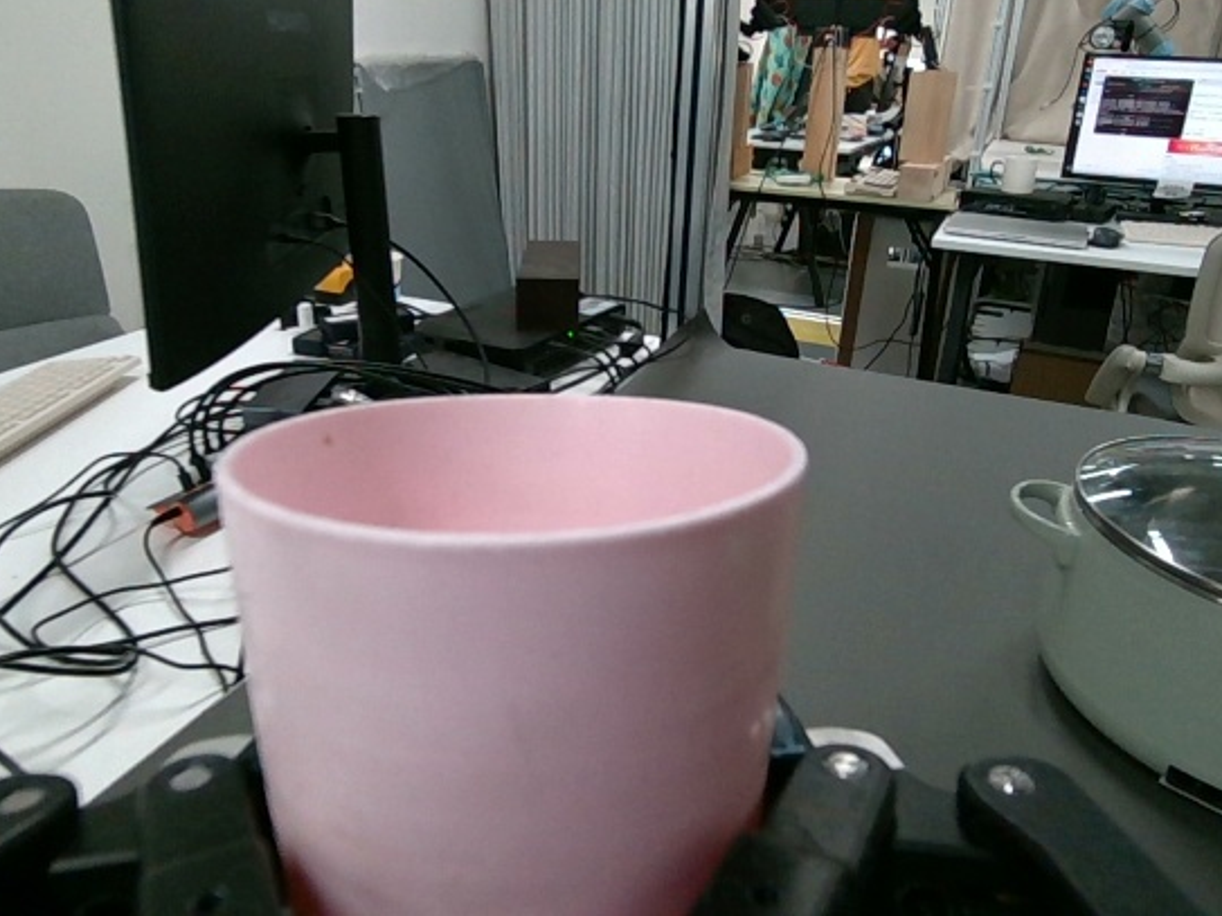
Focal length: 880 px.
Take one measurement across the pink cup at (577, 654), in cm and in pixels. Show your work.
Real size ≈ 5.7 cm
Endpoints: (246, 654), (782, 654)
Size in the image = 782 - 246 = 536 px
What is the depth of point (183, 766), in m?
0.117
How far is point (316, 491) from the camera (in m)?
0.118
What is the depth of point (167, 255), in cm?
63.5
